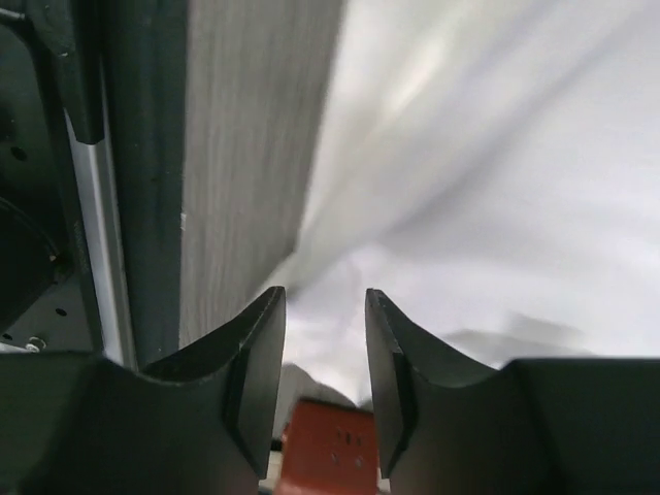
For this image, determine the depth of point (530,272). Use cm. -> Somewhere near 17 cm.
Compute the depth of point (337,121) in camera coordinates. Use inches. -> It's roughly 6 in from the lens.
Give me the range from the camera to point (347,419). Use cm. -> 25 cm.
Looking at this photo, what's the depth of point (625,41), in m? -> Its depth is about 0.12 m.
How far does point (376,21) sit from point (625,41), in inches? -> Roughly 3 in.
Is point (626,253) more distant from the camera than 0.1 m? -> yes
